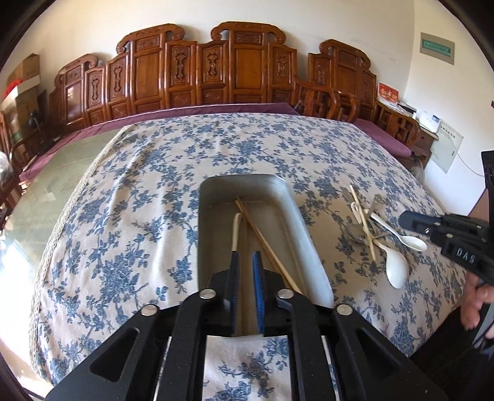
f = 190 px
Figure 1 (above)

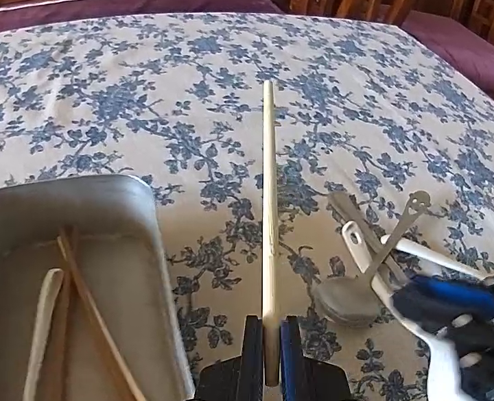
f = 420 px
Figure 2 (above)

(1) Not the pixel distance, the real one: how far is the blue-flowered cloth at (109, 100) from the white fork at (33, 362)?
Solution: roughly 298 millimetres
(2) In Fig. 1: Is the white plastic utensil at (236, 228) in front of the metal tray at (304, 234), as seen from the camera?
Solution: no
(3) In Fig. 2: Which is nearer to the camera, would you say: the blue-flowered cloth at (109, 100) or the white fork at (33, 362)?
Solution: the white fork
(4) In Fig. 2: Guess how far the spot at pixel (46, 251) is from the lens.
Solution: roughly 265 millimetres
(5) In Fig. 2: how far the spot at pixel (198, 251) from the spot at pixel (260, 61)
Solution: roughly 332 millimetres
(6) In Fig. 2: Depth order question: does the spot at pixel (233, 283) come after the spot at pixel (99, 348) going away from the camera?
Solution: yes
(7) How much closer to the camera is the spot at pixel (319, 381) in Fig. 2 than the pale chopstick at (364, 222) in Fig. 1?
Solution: 186 millimetres
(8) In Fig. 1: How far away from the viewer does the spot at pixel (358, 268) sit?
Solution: roughly 227 millimetres
